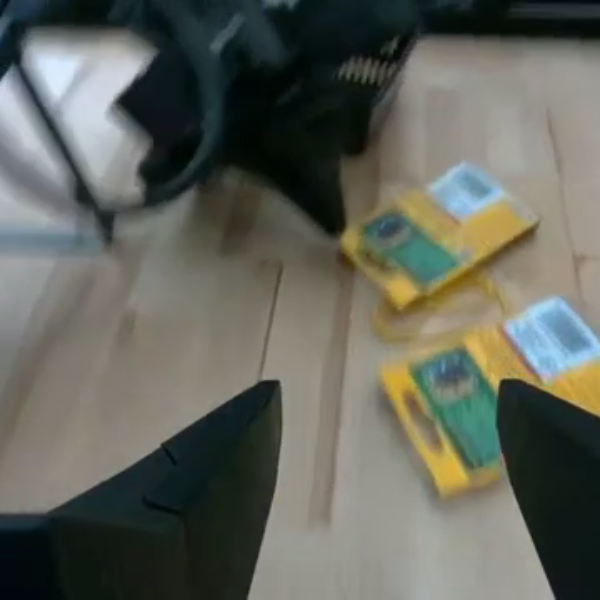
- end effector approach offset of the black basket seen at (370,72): 31.9 centimeters
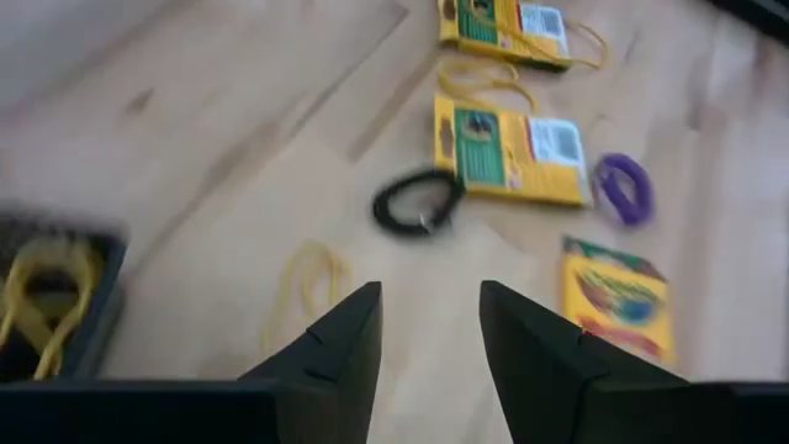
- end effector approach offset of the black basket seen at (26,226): 4.5 centimeters
